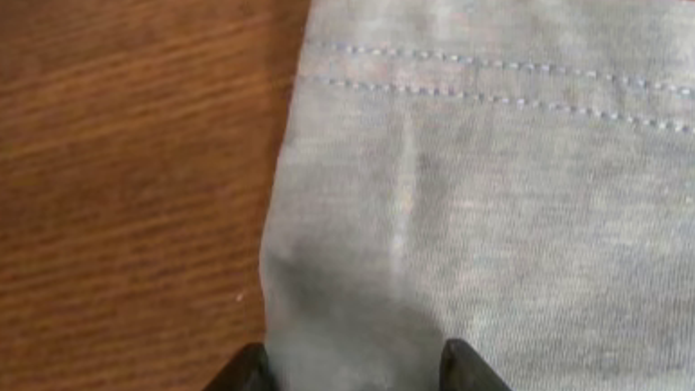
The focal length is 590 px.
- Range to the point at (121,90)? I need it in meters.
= 0.11
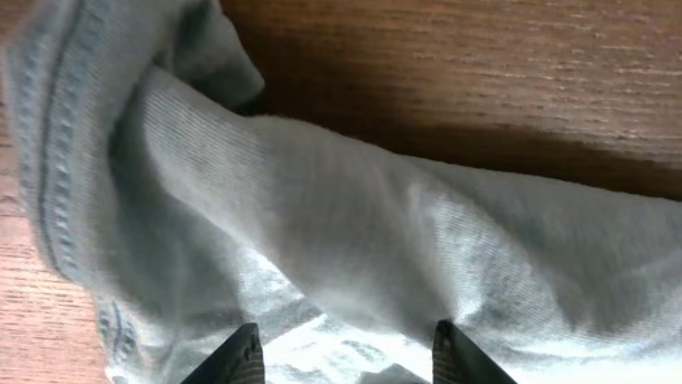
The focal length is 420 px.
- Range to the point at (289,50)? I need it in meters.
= 0.09
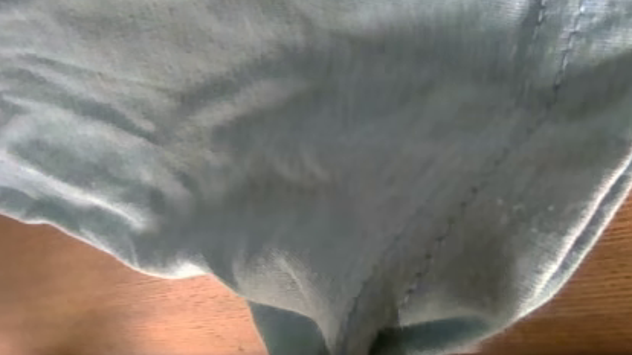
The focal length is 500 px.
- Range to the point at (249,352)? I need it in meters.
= 0.25
